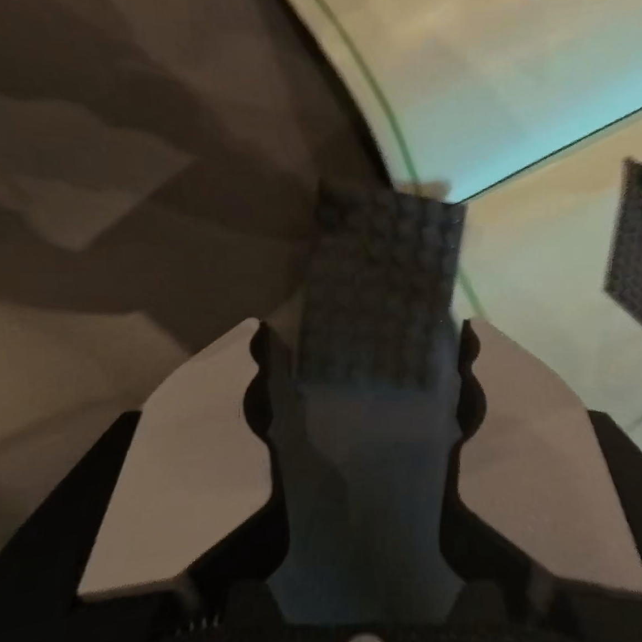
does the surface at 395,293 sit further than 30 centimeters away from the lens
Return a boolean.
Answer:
false
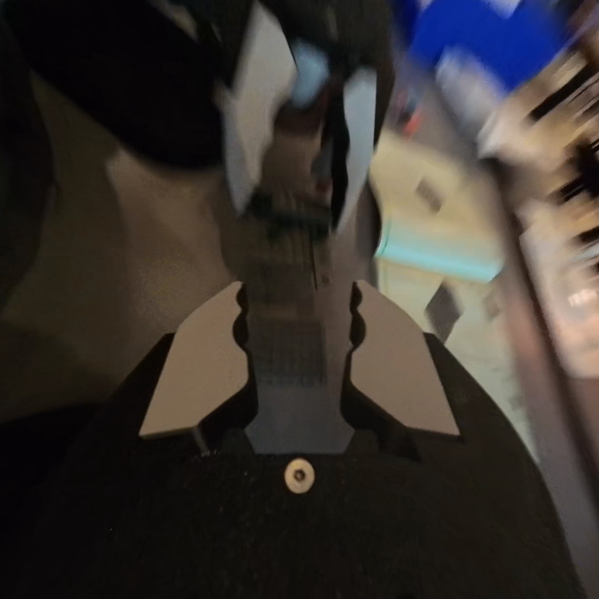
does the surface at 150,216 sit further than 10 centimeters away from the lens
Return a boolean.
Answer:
true
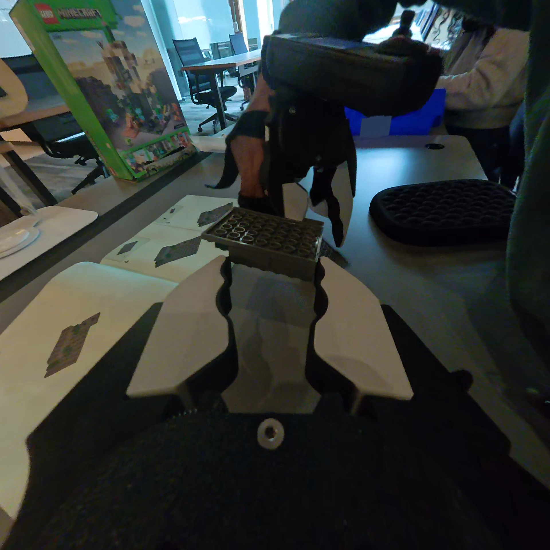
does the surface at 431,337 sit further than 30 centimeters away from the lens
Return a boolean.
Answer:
false
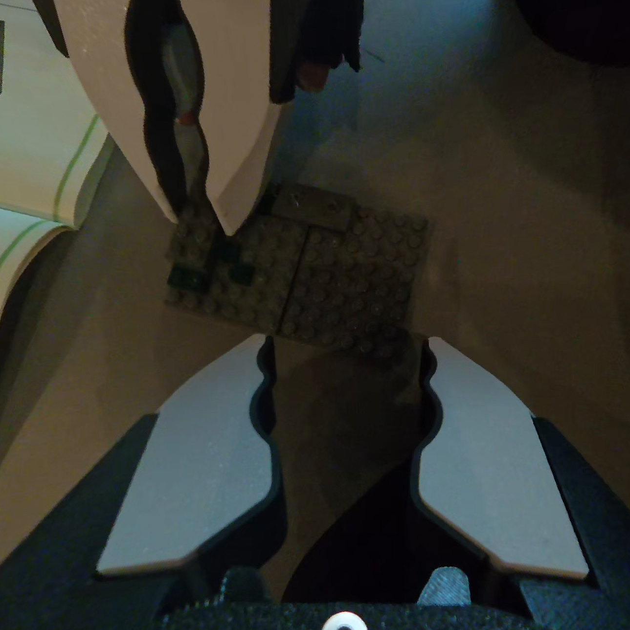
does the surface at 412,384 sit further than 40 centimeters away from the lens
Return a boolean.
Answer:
false
